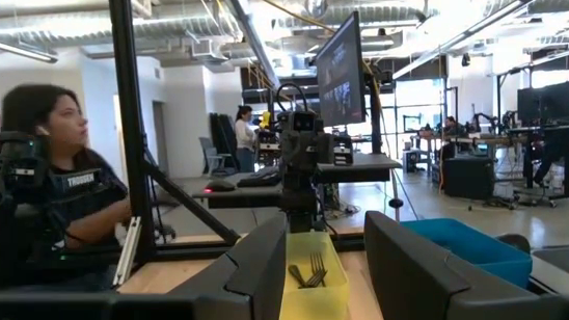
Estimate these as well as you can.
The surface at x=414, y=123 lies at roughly 17 feet from the camera.
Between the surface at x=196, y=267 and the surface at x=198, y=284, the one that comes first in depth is the surface at x=198, y=284.
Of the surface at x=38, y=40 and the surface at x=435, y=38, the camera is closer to the surface at x=38, y=40.
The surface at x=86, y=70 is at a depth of 15 feet.
